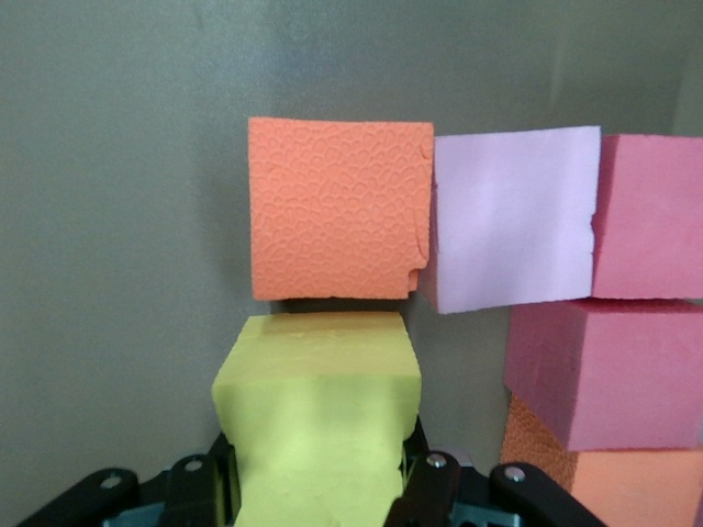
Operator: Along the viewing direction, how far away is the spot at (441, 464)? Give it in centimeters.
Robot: Somewhere near 11.2 centimeters.
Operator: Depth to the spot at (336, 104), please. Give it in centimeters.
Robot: The depth is 19.1 centimeters.
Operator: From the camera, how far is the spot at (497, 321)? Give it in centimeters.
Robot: It's about 22.2 centimeters away.
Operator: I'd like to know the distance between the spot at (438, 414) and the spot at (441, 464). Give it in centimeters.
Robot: Close to 12.4 centimeters.
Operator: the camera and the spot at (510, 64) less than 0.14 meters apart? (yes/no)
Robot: no
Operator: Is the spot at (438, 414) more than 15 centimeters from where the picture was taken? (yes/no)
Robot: yes
